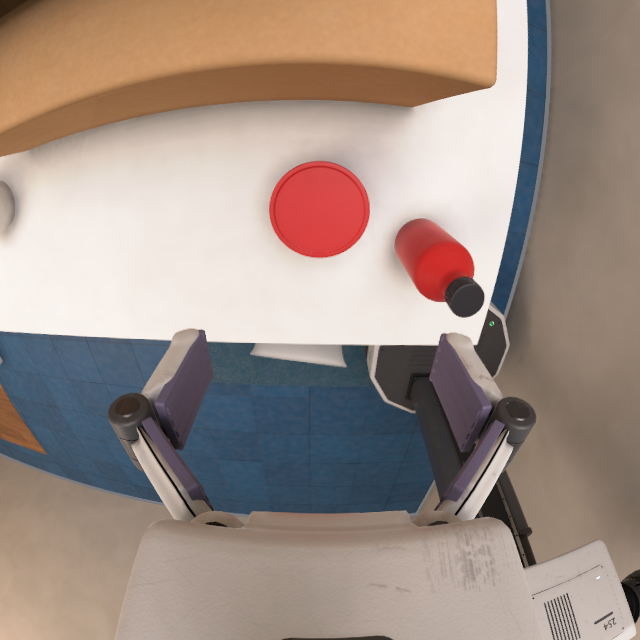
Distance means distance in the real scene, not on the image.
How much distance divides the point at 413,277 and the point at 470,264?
6.7 cm

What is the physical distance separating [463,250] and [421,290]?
2.62 inches

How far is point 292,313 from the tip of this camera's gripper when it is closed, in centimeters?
37.8

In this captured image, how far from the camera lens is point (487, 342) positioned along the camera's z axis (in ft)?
3.660

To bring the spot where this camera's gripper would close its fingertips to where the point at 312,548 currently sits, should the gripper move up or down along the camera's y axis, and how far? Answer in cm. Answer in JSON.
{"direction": "down", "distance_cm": 2.3}

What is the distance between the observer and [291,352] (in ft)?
3.935

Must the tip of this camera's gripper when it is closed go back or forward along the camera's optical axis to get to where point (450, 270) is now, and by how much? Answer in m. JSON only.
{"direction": "forward", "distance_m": 0.186}

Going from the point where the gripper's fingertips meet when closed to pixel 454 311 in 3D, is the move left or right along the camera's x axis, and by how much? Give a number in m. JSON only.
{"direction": "right", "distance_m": 0.130}

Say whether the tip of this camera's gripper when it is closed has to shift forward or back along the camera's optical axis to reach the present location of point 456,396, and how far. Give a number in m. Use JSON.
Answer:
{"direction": "back", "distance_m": 0.025}

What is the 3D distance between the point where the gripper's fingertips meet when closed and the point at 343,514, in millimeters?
83

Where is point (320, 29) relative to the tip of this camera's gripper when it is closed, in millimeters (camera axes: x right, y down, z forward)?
(-1, -196, 13)

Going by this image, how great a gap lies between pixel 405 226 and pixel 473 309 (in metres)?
0.173

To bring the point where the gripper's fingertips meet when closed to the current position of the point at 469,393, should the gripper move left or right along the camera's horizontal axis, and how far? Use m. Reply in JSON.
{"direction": "right", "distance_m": 0.049}

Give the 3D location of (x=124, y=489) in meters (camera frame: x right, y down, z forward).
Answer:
(-1.736, 1.505, 2.285)

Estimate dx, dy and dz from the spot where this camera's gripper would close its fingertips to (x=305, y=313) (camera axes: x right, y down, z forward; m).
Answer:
(-0.024, -0.025, 0.375)

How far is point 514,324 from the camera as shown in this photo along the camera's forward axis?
131.0 centimetres

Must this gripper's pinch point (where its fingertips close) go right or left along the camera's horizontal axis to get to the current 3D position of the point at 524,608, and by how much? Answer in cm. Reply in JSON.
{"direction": "right", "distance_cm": 3.2}

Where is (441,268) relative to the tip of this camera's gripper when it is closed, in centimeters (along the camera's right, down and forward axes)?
(12.7, -6.9, 19.1)

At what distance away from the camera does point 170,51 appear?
0.150m

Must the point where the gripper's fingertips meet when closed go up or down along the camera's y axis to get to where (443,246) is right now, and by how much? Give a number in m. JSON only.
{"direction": "up", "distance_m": 0.094}
